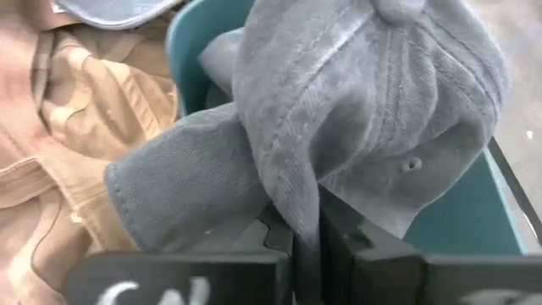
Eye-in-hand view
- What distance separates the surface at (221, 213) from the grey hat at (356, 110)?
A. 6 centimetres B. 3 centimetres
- A. 6 centimetres
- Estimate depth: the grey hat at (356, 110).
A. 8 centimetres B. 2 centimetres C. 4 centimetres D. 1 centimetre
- A. 8 centimetres
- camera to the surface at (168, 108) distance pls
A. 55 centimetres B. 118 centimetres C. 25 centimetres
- C. 25 centimetres
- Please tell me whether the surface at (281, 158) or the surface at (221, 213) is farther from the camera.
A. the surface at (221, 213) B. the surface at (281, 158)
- A. the surface at (221, 213)
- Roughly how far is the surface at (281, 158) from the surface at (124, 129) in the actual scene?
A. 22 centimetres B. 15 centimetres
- A. 22 centimetres
